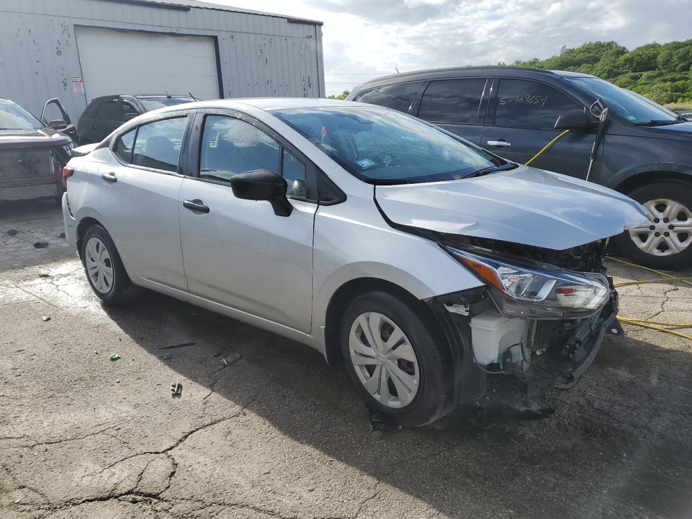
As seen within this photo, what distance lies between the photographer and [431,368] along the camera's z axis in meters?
2.52

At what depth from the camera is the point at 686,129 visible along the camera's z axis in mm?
4996

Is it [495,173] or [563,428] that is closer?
[563,428]

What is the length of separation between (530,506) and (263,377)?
175 centimetres

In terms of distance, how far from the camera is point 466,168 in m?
3.38

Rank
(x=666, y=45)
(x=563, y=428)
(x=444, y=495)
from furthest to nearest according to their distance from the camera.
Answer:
(x=666, y=45) → (x=563, y=428) → (x=444, y=495)

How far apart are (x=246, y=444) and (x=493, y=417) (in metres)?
1.29

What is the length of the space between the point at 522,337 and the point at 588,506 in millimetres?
728

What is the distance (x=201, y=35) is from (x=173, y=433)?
14875 millimetres

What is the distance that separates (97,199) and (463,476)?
11.2 ft

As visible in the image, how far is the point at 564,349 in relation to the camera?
2.60 meters

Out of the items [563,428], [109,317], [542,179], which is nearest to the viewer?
[563,428]

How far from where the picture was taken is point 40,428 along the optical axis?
2924 millimetres

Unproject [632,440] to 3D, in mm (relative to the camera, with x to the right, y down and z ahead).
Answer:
(1396, 880, 2689)

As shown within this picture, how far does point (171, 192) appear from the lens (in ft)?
12.1

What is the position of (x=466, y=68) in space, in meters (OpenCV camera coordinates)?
(1.36, -2.15, 6.24)

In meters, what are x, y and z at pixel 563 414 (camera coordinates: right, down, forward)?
(1.15, 0.82, 2.91)

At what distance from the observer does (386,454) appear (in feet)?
8.71

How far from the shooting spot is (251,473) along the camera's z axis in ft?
8.32

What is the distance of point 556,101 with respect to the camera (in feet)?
18.3

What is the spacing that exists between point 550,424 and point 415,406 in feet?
2.45

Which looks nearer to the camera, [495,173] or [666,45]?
[495,173]

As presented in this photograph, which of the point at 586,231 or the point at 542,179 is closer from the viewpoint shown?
the point at 586,231
